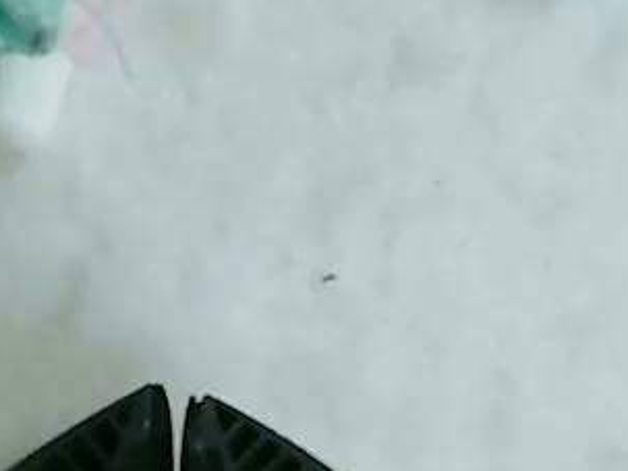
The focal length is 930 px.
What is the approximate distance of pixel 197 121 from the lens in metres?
0.177

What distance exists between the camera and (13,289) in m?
0.163

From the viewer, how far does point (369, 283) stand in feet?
0.584

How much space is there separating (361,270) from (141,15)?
0.209ft

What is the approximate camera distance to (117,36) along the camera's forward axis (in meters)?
0.178

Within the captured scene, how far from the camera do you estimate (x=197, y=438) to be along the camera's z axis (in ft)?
0.417

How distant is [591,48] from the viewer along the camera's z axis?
198 mm

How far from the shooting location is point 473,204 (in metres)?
0.186

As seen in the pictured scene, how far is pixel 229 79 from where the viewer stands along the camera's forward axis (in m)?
0.180

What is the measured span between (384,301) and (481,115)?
0.043m

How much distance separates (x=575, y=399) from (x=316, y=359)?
0.052 metres

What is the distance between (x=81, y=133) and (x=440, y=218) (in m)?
0.070

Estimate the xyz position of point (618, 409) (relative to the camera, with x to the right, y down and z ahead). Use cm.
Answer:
(5.9, 3.4, 18.4)

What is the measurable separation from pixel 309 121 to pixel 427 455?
0.067 metres

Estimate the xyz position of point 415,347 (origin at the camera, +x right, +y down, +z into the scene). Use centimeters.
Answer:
(1.9, 2.1, 17.8)

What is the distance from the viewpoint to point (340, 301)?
0.176 metres

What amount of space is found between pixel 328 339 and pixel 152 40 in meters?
0.065

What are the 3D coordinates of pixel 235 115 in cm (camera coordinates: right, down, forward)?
(-1.5, -2.3, 17.9)
